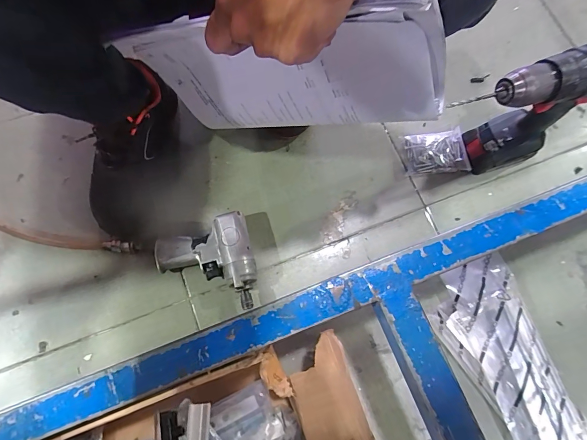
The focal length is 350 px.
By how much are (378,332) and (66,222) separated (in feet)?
1.686

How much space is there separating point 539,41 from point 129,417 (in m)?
0.963

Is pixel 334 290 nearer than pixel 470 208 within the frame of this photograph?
Yes

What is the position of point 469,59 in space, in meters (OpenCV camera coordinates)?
(0.314, -0.286, 0.619)

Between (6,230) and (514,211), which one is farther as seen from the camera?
(6,230)

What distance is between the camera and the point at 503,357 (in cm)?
47.4

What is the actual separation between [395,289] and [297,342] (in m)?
0.213

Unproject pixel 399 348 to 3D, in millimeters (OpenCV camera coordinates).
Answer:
(103, 125, 338)

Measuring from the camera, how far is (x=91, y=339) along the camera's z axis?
20.06 inches

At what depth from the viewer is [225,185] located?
0.579 m

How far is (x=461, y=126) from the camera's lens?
0.580 m

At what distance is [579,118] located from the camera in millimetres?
585

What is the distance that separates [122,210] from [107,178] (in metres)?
0.053

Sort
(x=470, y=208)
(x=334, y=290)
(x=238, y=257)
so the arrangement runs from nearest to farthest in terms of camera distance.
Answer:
(x=334, y=290)
(x=238, y=257)
(x=470, y=208)

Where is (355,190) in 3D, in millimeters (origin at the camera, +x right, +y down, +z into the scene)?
(102, -48, 575)

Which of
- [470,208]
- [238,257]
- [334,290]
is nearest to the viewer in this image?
[334,290]

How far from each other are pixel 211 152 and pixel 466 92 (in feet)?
1.521

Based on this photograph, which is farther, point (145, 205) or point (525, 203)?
point (145, 205)

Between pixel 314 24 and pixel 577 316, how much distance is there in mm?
574

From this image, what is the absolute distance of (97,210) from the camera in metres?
0.520

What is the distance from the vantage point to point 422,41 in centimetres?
29.1

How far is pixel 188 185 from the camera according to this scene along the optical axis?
579 millimetres

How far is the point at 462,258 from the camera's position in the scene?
1.171 ft
